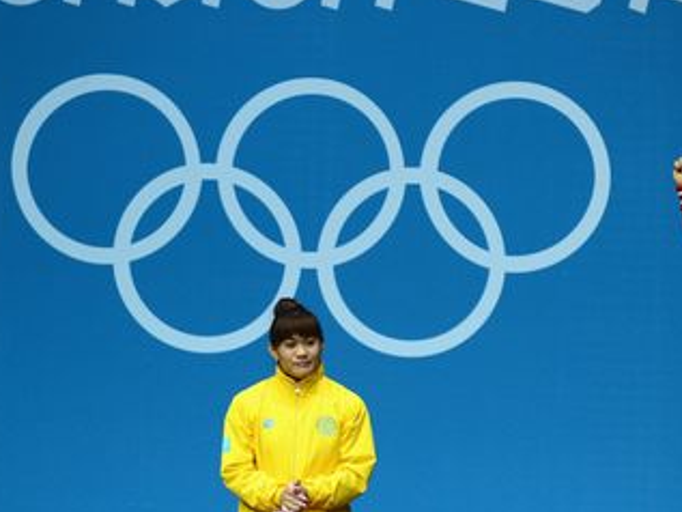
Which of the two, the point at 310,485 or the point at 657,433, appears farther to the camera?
the point at 657,433

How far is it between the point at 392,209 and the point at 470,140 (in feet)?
1.40

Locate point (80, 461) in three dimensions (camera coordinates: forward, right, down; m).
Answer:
(15.44, -1.07, 0.85)

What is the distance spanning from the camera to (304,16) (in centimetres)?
1540

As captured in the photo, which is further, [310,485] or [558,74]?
[558,74]

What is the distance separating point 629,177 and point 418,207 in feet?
2.85

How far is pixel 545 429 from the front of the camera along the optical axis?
50.1ft

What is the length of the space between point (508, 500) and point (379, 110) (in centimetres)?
168

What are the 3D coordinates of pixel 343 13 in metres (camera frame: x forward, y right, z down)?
(15.40, 0.01, -0.99)

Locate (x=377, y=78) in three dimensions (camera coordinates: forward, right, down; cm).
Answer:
(1537, 15, -73)

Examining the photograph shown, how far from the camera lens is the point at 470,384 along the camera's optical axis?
1532 centimetres

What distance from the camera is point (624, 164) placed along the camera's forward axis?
15.2 meters

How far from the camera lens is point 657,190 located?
600 inches

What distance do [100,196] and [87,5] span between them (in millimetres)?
787

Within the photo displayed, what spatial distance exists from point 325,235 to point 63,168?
1.11 m

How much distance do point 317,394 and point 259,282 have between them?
93.8 inches

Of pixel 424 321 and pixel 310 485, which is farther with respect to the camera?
pixel 424 321

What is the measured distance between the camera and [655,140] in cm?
1521

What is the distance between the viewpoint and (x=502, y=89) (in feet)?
50.0

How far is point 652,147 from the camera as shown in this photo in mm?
15211

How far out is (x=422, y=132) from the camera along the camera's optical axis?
50.3ft
